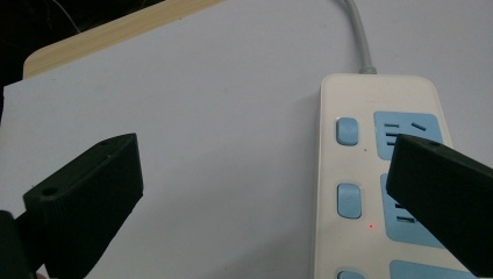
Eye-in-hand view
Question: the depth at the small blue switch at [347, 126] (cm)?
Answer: 15 cm

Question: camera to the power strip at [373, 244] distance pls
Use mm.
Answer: 115 mm

